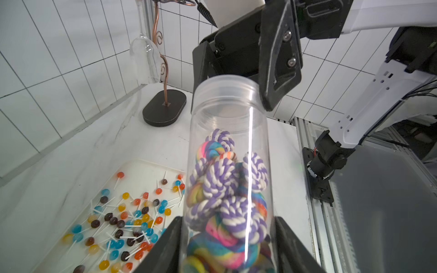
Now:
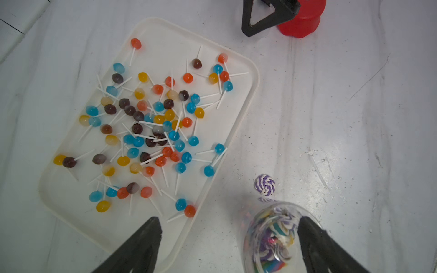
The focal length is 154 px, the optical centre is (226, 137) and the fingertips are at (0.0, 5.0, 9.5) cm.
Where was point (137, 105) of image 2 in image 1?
[120, 216]
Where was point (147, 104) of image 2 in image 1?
[128, 214]
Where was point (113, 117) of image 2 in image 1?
[96, 230]
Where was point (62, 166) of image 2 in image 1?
out of view
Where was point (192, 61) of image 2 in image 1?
[161, 180]
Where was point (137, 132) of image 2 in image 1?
[118, 237]
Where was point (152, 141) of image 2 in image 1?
[132, 240]
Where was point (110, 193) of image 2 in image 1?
out of view
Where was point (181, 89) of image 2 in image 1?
[154, 199]
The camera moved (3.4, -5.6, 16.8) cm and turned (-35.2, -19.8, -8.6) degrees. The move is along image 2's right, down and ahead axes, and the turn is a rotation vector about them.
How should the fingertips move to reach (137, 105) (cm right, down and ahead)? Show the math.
Same point in image 1: (120, 216)
Lens distortion: small
Corrected for the turn = (120, 216) rotated by (35.2, 19.8, 8.6) degrees = (189, 102)
Shift in x = 189 - 137 = 52 px
Pixels from centre = 189 - 226 = -37 px
Depth = (focal length * move right - pixels from centre * move ahead) / shift = (154 * 3.4 - (-37) * 16.8) / 52 = (523.6 - (-621.6)) / 52 = 1145.2 / 52 = 22.0 cm
Right of the camera: about -12.7 cm
Down from the camera: about -4.3 cm
From the fingertips = (right, down, depth) - fingertips = (-12.7, -4.3, 22.0) - (0.0, 5.0, 9.5) = (-12.7, -9.3, 12.5) cm
Would closing now pinch that exact spot? no
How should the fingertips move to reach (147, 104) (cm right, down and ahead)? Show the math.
Same point in image 1: (128, 214)
Lens distortion: small
Corrected for the turn = (128, 214) rotated by (35.2, 19.8, 8.6) degrees = (195, 101)
Shift in x = 195 - 147 = 48 px
Pixels from centre = 195 - 226 = -31 px
Depth = (focal length * move right - pixels from centre * move ahead) / shift = (154 * 3.4 - (-31) * 16.8) / 48 = (523.6 - (-520.8)) / 48 = 1044.4 / 48 = 21.8 cm
Right of the camera: about -11.2 cm
Down from the camera: about -4.3 cm
From the fingertips = (right, down, depth) - fingertips = (-11.2, -4.3, 21.8) - (0.0, 5.0, 9.5) = (-11.2, -9.3, 12.3) cm
Would closing now pinch that exact spot? no
